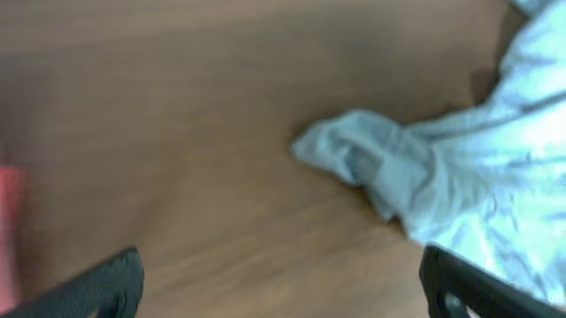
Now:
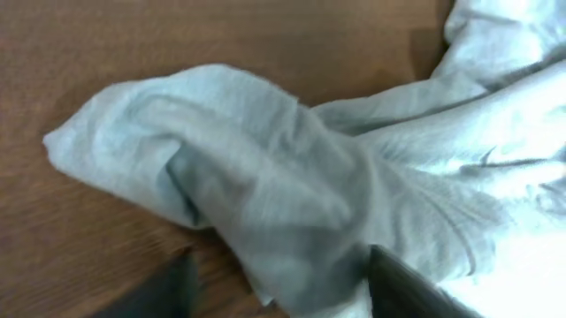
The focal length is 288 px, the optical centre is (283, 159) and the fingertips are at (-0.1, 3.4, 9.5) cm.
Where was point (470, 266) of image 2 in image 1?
[494, 203]
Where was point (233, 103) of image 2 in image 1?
[370, 128]
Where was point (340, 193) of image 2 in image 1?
[421, 167]
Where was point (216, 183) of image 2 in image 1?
[365, 161]
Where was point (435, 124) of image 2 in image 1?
[480, 136]
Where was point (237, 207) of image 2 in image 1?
[375, 171]
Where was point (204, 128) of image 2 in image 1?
[358, 140]
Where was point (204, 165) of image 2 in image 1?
[360, 155]
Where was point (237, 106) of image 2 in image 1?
[371, 129]
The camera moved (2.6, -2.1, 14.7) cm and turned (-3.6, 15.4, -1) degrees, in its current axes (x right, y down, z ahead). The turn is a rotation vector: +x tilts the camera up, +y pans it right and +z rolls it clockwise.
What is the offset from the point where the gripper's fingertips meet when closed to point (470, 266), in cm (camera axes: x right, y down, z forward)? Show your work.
Match in image 1: (494, 203)
Lens distortion: small
With the camera's turn undone = (494, 203) rotated by (3.6, -15.4, 1) degrees = (391, 182)
Disparity in y = 182 - 266 = -84 px
Pixels from centre = 182 - 159 = 23 px
Depth = (focal length · move down - pixels from centre · move ahead) / disparity = (288 · (-2.1) - 23 · 14.7) / (-84) = (-604.8 - 338.1) / (-84) = -942.9 / (-84) = 11.2 cm
Right of the camera = (x - centre x) · depth / focal length = (470 - 283) · 11.2 / 288 = 7.3 cm
Down from the camera = (y - centre y) · depth / focal length = (266 - 159) · 11.2 / 288 = 4.2 cm
Offset = (right, down, depth) - fingertips = (7.3, 4.2, 11.2) - (-0.1, 3.4, 9.5) = (7.4, 0.8, 1.7) cm
Between the fingers? no
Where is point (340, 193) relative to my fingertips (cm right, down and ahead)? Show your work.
Match in image 1: (421, 167)
Lens distortion: small
With the camera's turn undone = (421, 167) rotated by (3.6, -15.4, 1) degrees = (335, 150)
Disparity in y = 150 - 193 = -43 px
Pixels from centre = 150 - 159 = -9 px
Depth = (focal length · move down - pixels from centre · move ahead) / disparity = (288 · (-2.1) - (-9) · 14.7) / (-43) = (-604.8 - (-132.3)) / (-43) = -472.5 / (-43) = 11.0 cm
Right of the camera = (x - centre x) · depth / focal length = (340 - 283) · 11.0 / 288 = 2.2 cm
Down from the camera = (y - centre y) · depth / focal length = (193 - 159) · 11.0 / 288 = 1.3 cm
Offset = (right, down, depth) - fingertips = (2.2, 1.3, 11.0) - (-0.1, 3.4, 9.5) = (2.3, -2.1, 1.5) cm
Between the fingers? no
